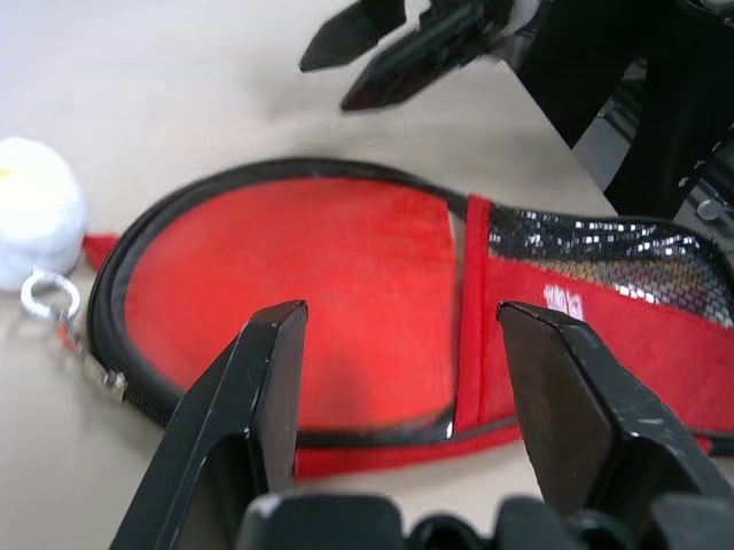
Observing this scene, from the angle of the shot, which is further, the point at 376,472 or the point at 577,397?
the point at 376,472

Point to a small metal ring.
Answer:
(49, 297)

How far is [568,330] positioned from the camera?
78 millimetres

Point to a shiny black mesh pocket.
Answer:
(596, 245)

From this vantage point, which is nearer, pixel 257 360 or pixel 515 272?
pixel 257 360

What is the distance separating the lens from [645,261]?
215 millimetres

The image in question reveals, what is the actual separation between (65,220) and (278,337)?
178 millimetres

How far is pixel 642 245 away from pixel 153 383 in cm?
22.5

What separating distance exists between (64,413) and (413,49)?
21.0 cm

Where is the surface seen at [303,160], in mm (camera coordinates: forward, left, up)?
(268, 39, 68)

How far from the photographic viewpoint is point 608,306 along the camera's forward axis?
0.647 feet

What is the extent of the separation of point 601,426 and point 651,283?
17.5cm

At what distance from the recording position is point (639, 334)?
0.624 feet

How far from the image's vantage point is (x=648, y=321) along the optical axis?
0.638 feet

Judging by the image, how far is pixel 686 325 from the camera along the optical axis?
0.195 meters

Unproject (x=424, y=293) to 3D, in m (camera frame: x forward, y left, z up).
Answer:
(0.206, -0.025, -0.008)

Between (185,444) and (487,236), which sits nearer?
(185,444)

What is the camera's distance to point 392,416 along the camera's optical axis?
16.4cm

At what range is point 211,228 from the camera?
22.1cm
